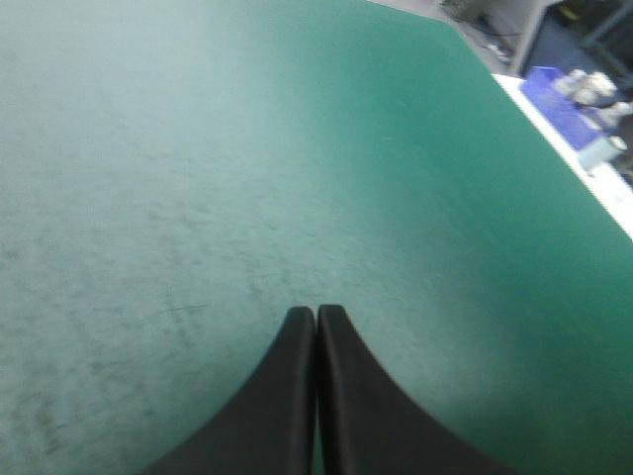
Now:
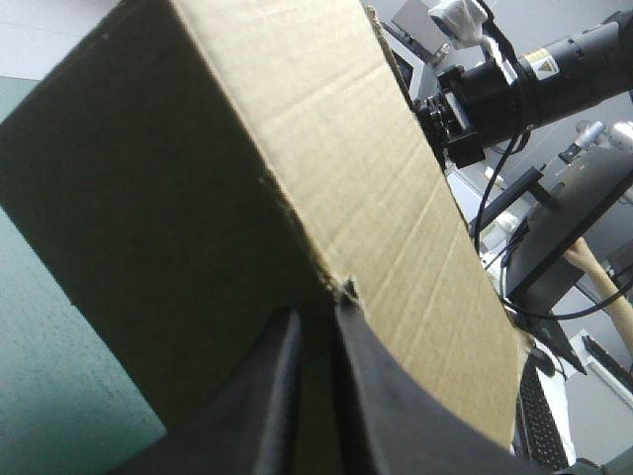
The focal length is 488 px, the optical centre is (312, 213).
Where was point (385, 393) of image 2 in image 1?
on the gripper
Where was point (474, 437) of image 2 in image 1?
on the gripper
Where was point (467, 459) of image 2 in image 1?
on the gripper
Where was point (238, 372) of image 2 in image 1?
on the gripper
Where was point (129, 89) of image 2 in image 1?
out of view
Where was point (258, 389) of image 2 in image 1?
on the gripper
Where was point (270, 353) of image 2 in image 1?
on the gripper
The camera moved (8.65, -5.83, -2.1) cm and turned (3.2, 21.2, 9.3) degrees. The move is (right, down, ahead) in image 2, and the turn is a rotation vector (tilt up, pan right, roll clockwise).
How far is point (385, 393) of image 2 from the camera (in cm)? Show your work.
Same point in image 1: it moves with the camera, so can't triangulate
Estimated depth: about 7.9 cm
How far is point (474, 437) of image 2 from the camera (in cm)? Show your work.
Same point in image 1: it moves with the camera, so can't triangulate
Estimated depth: about 6.6 cm
